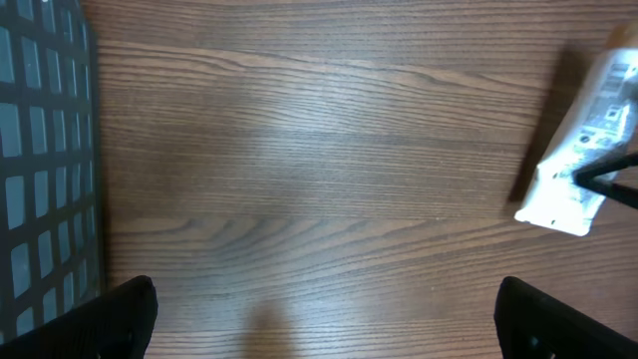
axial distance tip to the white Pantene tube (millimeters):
238
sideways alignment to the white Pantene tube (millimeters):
274 to the right
